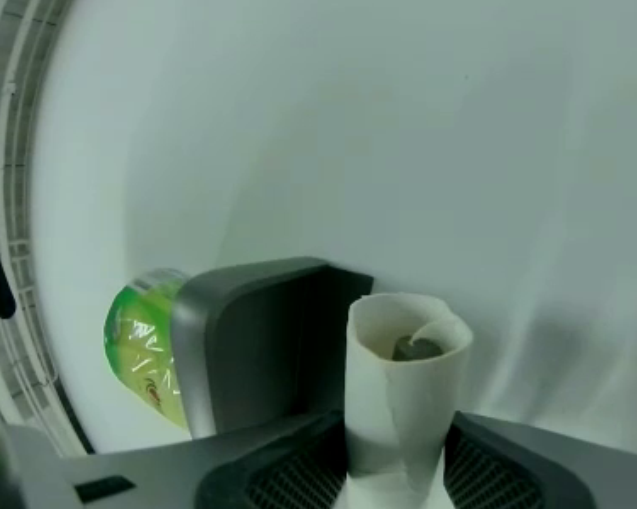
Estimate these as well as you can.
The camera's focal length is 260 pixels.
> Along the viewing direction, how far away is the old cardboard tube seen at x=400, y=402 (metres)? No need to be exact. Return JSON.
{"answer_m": 0.06}
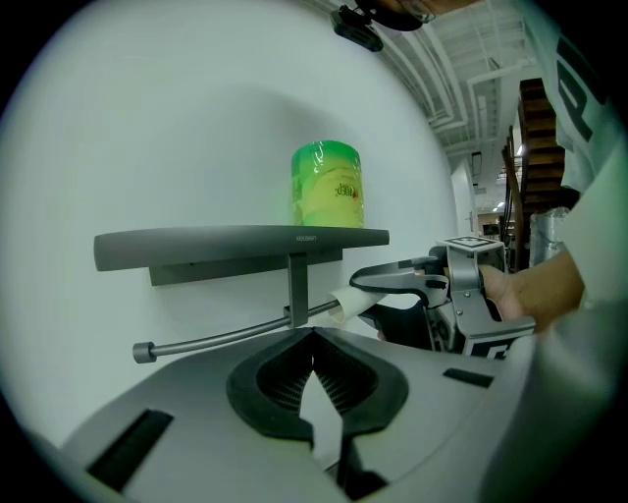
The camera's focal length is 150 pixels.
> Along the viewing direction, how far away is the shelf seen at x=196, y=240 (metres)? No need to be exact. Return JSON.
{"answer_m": 0.07}
